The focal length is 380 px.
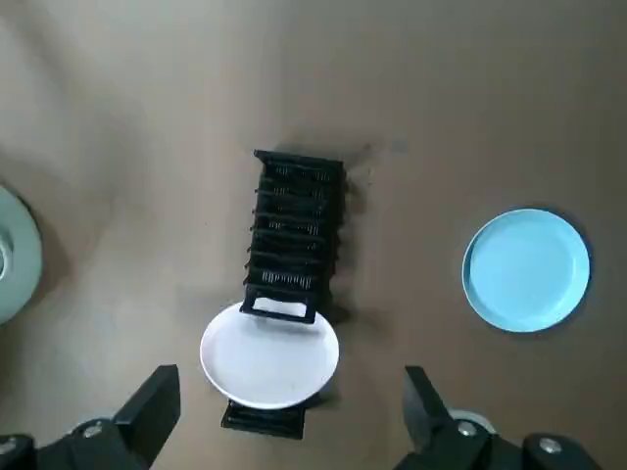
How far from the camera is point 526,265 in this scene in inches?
22.38

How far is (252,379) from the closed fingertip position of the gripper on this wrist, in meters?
0.36

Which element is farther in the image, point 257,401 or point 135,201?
point 135,201

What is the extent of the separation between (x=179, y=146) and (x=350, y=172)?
0.866 feet

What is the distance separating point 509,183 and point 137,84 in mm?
580

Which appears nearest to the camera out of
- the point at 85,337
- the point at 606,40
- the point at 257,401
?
the point at 257,401

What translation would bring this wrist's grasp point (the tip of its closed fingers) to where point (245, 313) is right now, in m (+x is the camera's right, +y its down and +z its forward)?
(-0.093, 0.059, 0.401)

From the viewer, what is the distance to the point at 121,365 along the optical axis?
2.044 ft

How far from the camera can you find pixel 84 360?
2.052 feet

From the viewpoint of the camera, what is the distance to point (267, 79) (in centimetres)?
56.3

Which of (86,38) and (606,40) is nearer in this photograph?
(606,40)

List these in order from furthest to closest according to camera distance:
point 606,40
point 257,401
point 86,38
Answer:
point 86,38 > point 606,40 > point 257,401

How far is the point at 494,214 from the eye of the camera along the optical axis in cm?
56.6

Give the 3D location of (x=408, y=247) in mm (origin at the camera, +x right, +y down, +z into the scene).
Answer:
(142, 16, 578)

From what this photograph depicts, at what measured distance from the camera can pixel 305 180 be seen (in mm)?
552

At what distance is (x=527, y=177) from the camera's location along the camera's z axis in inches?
21.96

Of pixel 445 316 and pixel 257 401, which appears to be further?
pixel 445 316

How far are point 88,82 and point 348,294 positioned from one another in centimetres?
51.5

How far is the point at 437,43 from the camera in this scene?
21.45 inches

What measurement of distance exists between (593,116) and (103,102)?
28.71 inches

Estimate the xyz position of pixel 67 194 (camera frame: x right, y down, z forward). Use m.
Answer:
(-0.393, -0.067, 0.597)

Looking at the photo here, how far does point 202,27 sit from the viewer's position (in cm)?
56.0

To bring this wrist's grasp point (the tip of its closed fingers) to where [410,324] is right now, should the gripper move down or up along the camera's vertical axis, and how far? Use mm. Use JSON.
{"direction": "down", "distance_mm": 83}

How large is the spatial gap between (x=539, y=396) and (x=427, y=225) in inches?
12.78

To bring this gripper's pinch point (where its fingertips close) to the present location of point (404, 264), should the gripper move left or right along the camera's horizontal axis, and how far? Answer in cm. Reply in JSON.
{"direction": "right", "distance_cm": 14.5}

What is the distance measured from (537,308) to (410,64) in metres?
0.41

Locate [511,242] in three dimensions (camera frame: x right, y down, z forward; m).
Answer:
(0.296, 0.009, 0.566)
